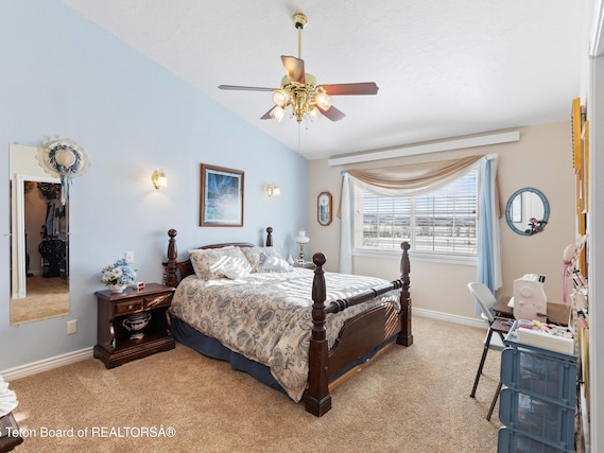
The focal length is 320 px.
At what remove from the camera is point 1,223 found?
262cm

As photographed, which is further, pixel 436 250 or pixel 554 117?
pixel 436 250

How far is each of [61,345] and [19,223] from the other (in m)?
1.15

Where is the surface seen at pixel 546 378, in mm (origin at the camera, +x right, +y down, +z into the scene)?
(1172, 729, 1543)

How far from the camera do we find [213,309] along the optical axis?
3.04m

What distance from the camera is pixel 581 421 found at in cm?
184

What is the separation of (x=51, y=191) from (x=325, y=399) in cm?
287

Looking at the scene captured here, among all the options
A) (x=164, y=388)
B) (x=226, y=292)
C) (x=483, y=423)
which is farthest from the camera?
(x=226, y=292)

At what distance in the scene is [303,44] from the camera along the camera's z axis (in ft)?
9.16

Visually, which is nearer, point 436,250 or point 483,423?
point 483,423

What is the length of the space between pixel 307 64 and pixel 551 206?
2.99 metres

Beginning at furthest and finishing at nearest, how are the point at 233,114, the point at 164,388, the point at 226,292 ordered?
the point at 233,114
the point at 226,292
the point at 164,388

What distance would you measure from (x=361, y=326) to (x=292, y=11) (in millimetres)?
2561

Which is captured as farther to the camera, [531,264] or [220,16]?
[531,264]

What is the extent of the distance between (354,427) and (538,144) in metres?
3.50

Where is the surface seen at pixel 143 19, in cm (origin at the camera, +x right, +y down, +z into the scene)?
(-141, -185, 288)

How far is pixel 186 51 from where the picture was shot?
321 cm

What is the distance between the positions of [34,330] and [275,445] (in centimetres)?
238

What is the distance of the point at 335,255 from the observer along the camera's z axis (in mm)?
5261

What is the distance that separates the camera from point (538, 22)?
2232 mm

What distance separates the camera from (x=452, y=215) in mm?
4212

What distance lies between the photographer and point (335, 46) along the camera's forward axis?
9.03ft

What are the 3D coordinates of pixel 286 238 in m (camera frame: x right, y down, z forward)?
(-0.26, 0.19, 5.18)
